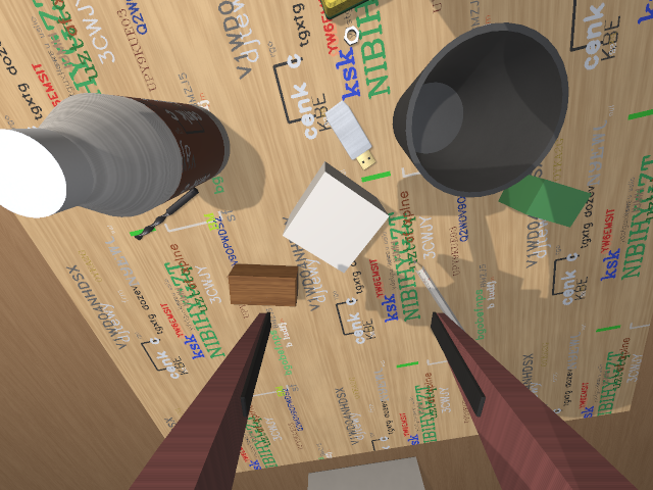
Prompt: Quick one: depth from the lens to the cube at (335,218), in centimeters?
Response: It's roughly 20.5 cm from the lens.

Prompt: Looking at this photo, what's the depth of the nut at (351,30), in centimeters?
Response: Somewhere near 20.5 cm.

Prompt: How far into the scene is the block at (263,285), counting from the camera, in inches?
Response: 10.2 in, roughly.

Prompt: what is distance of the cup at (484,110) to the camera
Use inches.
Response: That's 8.0 in.

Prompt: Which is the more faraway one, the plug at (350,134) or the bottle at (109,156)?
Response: It would be the plug.

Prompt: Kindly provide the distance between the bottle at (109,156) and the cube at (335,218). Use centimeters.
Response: Straight line: 12.8 cm.

